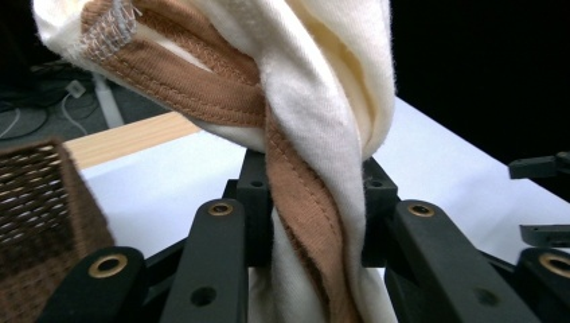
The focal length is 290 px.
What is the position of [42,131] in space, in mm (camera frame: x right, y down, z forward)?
(-1100, -136, 1316)

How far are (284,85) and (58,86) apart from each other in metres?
1.942

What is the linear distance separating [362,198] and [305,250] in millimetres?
21

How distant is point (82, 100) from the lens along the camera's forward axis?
149.4 cm

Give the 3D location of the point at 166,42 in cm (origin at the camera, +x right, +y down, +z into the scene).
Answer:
(-3.2, -3.2, 7.8)

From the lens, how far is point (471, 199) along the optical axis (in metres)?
0.424

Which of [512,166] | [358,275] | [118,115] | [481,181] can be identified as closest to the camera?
[358,275]

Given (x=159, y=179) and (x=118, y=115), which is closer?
(x=159, y=179)

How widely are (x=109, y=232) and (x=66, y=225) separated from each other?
5.8cm

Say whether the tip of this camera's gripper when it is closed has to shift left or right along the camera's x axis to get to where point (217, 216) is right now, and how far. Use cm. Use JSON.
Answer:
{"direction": "left", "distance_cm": 2.7}

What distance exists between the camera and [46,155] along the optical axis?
272 millimetres

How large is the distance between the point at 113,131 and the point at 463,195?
561 millimetres

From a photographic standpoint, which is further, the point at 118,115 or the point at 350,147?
the point at 118,115

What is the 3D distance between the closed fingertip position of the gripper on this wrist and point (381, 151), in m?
0.397

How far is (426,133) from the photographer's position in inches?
20.76

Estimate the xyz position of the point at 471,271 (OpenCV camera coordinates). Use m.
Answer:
(0.036, 0.021, 0.056)

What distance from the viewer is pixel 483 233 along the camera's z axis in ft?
1.257

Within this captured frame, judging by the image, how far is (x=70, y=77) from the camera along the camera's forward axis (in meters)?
1.620

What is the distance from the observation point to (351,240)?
0.080 m

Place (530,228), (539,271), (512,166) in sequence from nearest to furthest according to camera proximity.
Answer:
(539,271), (530,228), (512,166)

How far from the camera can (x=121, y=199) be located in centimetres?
36.6

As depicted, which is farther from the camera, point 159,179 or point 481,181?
point 481,181

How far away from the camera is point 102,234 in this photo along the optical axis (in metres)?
0.271

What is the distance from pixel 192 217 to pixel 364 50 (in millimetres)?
329

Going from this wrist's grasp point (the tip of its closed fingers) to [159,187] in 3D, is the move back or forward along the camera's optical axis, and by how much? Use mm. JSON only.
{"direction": "forward", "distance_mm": 272}

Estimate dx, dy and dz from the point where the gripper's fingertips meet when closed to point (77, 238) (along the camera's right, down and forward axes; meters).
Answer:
(-0.153, 0.047, 0.087)
